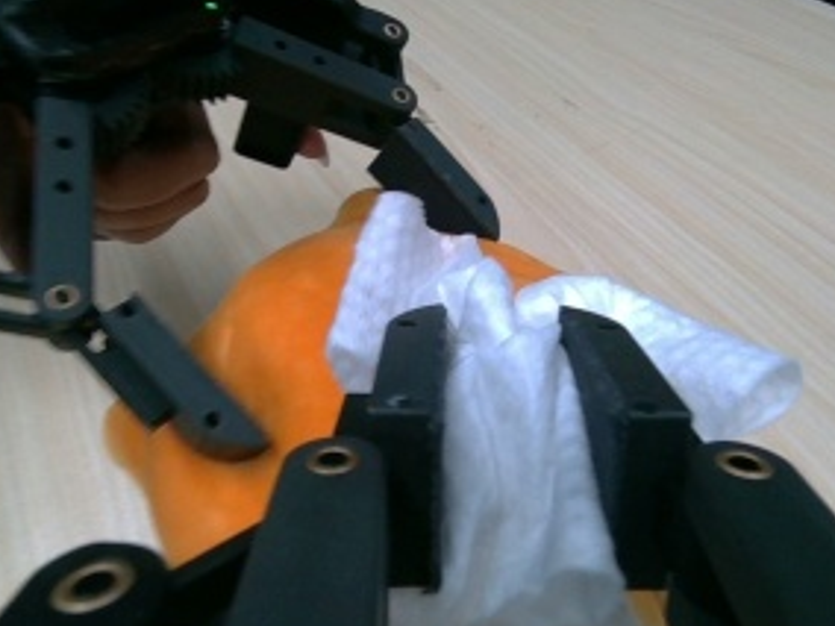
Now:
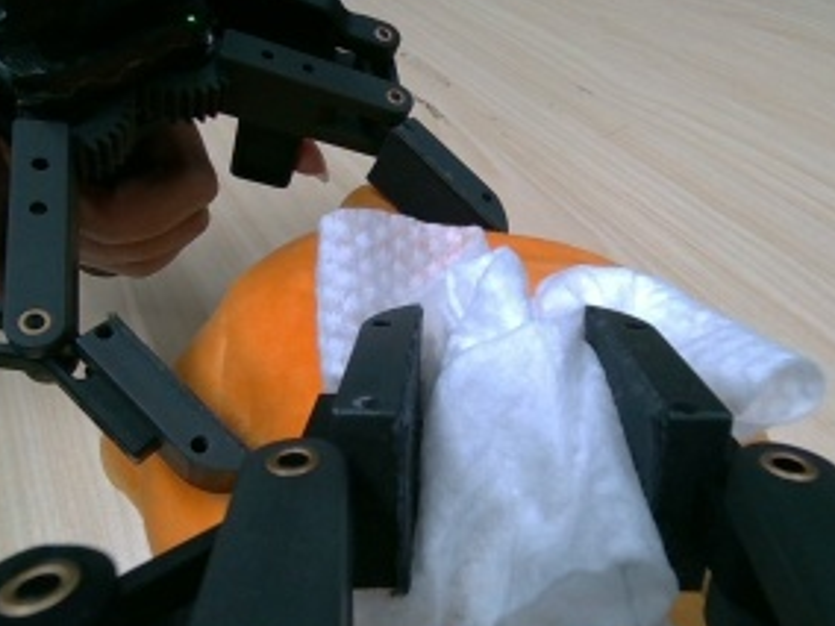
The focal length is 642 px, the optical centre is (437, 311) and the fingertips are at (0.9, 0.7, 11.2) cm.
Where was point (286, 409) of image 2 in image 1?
[294, 398]
